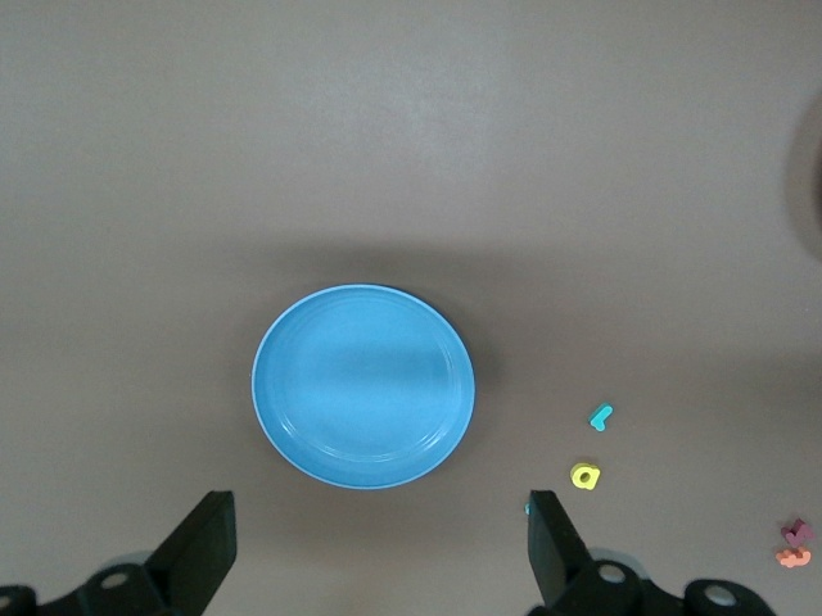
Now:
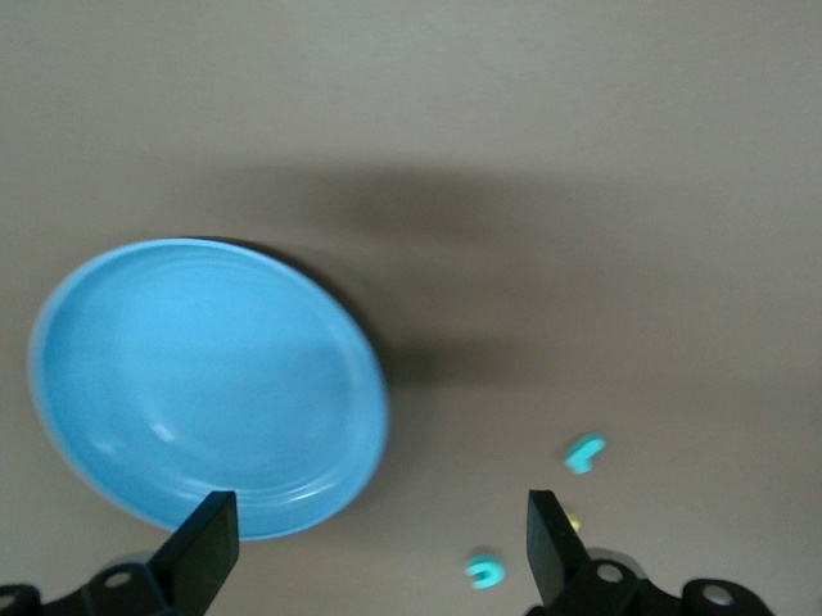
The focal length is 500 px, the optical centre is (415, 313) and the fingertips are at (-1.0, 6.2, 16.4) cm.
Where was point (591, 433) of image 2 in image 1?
[605, 402]
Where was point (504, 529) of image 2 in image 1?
[549, 477]
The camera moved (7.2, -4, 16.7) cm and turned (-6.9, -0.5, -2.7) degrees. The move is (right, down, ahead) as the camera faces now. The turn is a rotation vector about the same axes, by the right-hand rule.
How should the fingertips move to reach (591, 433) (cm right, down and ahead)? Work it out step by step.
Same point in image 1: (605, 402)
Lens distortion: small
Without the rotation = (605, 402) rotated by (6.9, 0.5, 2.7) degrees = (604, 350)
Disparity in y = 350 - 433 = -83 px
Pixels from centre = 350 - 313 = 37 px
Depth = (focal length * move down - pixels from centre * move ahead) / disparity = (500 * (-4) - 37 * 16.7) / (-83) = (-2000 - 617.9) / (-83) = -2617.9 / (-83) = 31.5 cm
Right of the camera ≈ 11.3 cm
Down from the camera ≈ 7.6 cm
From the fingertips = (right, down, depth) - fingertips = (11.3, 7.6, 31.5) - (-1.0, 6.2, 16.4) = (12.3, 1.4, 15.1) cm
Between the fingers? no
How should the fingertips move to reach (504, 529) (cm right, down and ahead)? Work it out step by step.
Same point in image 1: (549, 477)
Lens distortion: small
Without the rotation = (549, 477) rotated by (6.9, 0.5, 2.7) degrees = (543, 419)
Disparity in y = 419 - 529 = -110 px
Pixels from centre = 419 - 313 = 106 px
Depth = (focal length * move down - pixels from centre * move ahead) / disparity = (500 * (-4) - 106 * 16.7) / (-110) = (-2000 - 1770.2) / (-110) = -3770.2 / (-110) = 34.3 cm
Right of the camera = (x - centre x) * depth / focal length = (504 - 415) * 34.3 / 500 = 6.1 cm
Down from the camera = (y - centre y) * depth / focal length = (529 - 313) * 34.3 / 500 = 14.8 cm
From the fingertips = (right, down, depth) - fingertips = (6.1, 14.8, 34.3) - (-1.0, 6.2, 16.4) = (7.1, 8.6, 17.9) cm
Between the fingers? no
